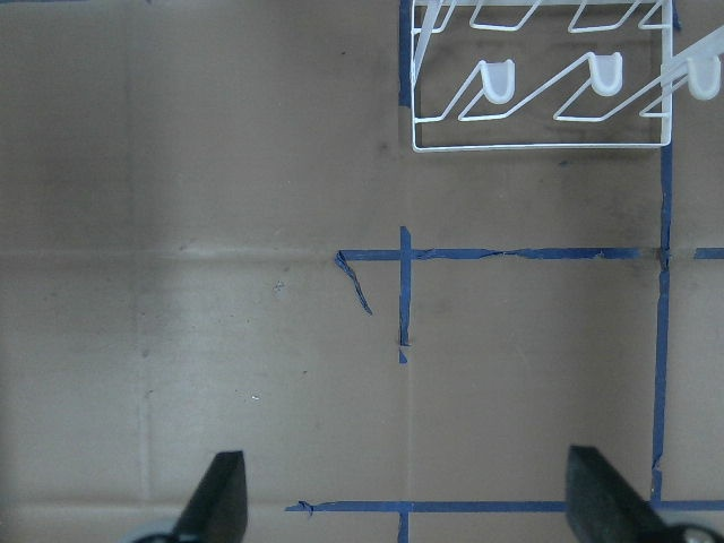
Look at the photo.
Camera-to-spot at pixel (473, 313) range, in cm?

48.6 centimetres

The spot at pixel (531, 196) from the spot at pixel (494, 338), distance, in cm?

13.6 centimetres

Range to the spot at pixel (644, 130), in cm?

47.3 centimetres

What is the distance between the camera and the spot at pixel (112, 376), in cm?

49.5 centimetres

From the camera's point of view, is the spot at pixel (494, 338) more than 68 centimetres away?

no

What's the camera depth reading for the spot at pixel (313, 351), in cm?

49.1 centimetres

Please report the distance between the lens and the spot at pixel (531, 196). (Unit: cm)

47.9 centimetres

